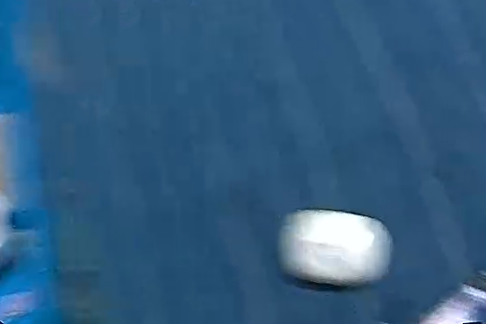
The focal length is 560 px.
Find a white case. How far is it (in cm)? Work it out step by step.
Pixel: (337, 247)
Endpoints: (278, 243), (391, 255)
Span in pixels = √((391 - 278)² + (255 - 243)²) = 114 px
Real span ≈ 7.6 cm
Depth = focal length · real span / span in pixels = 560 · 7.6 / 114 = 37.3 cm
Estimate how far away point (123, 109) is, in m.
0.413
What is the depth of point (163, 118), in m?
0.407
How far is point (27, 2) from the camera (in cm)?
45.7
